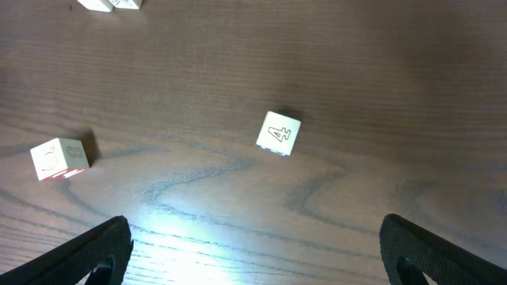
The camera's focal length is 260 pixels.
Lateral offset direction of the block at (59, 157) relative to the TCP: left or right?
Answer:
left
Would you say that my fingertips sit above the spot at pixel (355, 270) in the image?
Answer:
yes
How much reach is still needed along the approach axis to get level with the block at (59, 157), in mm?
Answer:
131
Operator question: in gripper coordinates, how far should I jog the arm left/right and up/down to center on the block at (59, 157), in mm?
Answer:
left 175, then down 38
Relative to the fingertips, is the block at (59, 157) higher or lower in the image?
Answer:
higher
